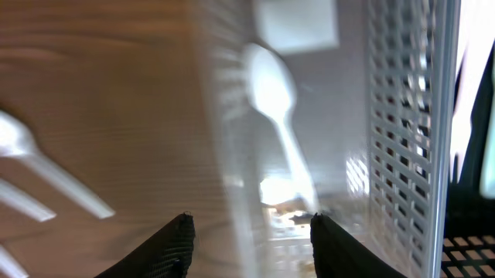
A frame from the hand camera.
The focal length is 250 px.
From the camera's viewpoint, the closer of the white handle near (36, 161) and the spoon near (272, 96) is the spoon.
